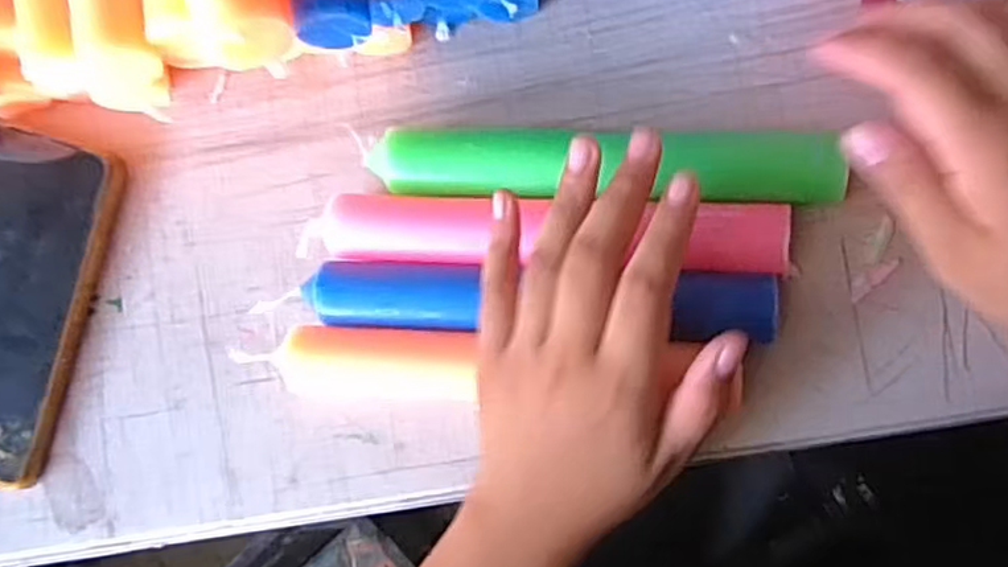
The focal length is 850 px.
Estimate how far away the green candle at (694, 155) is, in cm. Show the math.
Edges: (365, 164), (850, 170)
Real span ~ 20.7 cm
Apparent span = sqrt((850 - 365)**2 + (170 - 164)**2) = 485 px
Depth = focal length * real span / apparent span = 850 * 20.7 / 485 = 36.3 cm
